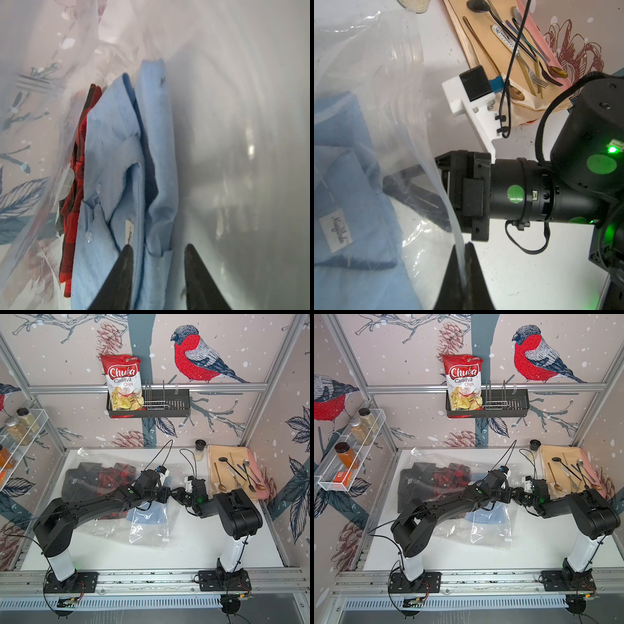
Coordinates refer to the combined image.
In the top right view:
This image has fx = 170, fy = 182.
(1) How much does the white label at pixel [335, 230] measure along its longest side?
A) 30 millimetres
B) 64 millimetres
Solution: A
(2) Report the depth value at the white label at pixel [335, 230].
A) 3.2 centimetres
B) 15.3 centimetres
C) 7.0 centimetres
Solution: B
